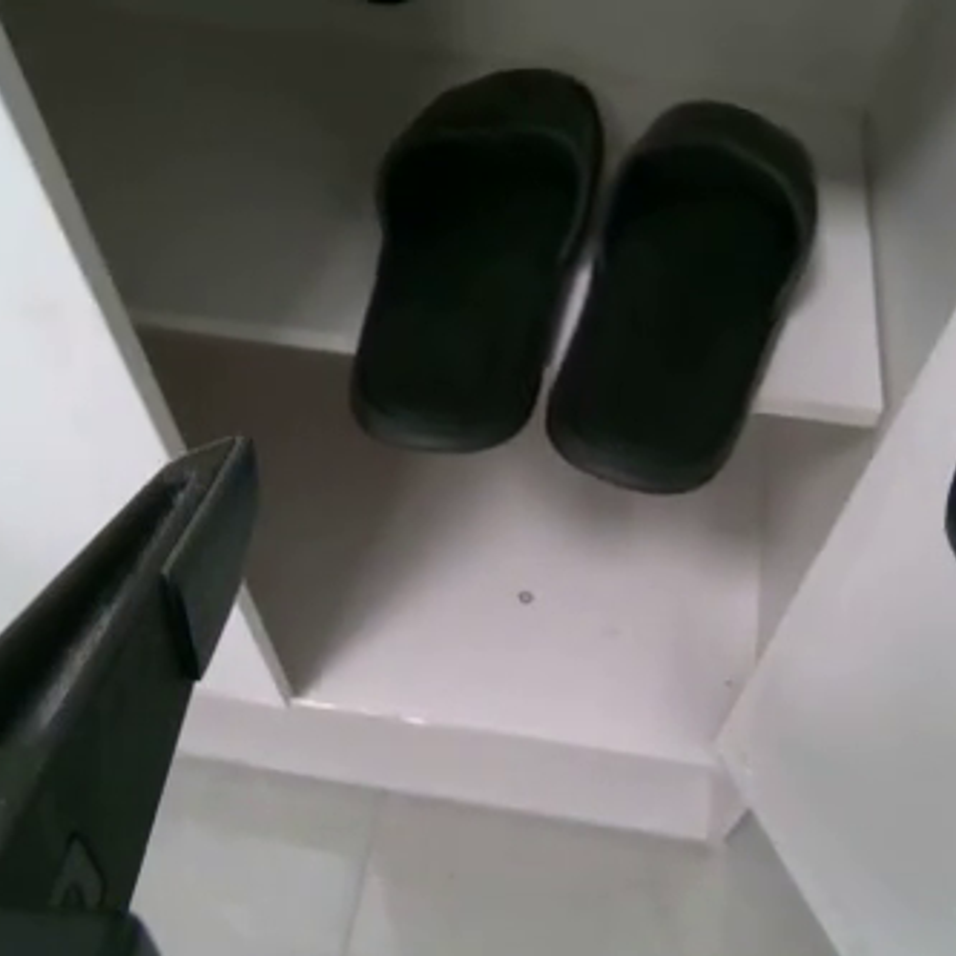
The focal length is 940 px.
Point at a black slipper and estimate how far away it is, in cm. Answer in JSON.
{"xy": [489, 170], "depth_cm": 35.3}
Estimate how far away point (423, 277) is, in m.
0.339
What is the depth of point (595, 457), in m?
0.330
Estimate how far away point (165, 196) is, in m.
0.397
